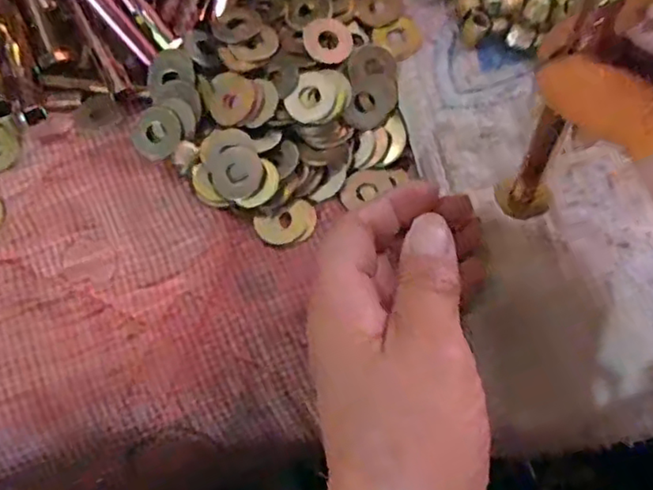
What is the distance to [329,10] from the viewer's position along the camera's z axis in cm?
30.9

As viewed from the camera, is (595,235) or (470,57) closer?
(595,235)

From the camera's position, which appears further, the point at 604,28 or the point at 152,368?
the point at 152,368

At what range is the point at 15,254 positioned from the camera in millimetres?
280

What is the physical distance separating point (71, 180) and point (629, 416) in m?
0.28

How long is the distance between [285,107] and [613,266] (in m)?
0.17

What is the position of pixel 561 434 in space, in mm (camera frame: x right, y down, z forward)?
(105, 85, 275)

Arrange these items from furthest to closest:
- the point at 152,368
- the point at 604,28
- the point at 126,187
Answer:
the point at 126,187, the point at 152,368, the point at 604,28

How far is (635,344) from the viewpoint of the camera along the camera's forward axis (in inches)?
10.68

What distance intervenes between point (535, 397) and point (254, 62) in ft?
0.67

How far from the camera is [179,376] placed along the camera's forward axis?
0.862 feet

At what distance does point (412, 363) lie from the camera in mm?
183

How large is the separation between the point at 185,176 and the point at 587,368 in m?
0.20

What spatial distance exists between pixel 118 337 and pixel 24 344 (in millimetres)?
40

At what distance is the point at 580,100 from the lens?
20.5cm

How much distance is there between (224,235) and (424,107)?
0.372ft

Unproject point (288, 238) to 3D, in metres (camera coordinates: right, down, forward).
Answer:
(-0.017, -0.003, 0.284)

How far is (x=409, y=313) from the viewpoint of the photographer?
0.20 meters

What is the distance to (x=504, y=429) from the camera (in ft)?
0.90

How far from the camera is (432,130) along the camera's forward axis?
0.950ft

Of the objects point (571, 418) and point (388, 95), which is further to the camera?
point (388, 95)

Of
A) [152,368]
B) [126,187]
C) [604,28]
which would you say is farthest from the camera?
[126,187]

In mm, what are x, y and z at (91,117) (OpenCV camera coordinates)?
(-117, -64, 306)
